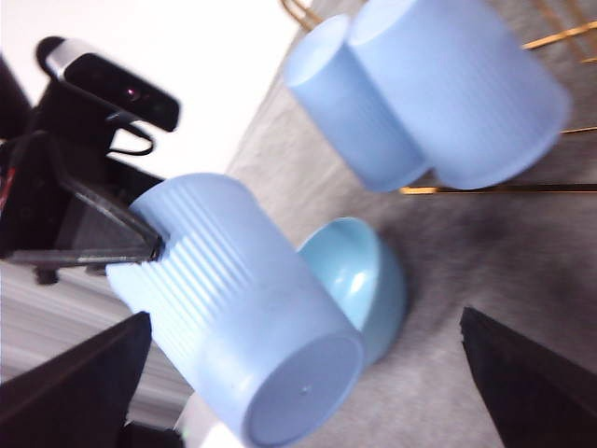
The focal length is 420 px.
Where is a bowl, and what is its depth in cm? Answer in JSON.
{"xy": [359, 280], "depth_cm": 34.1}
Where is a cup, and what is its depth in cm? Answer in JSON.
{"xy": [233, 298], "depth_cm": 16.8}
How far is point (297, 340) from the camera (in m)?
0.16
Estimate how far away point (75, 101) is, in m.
0.23
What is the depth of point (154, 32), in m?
0.77
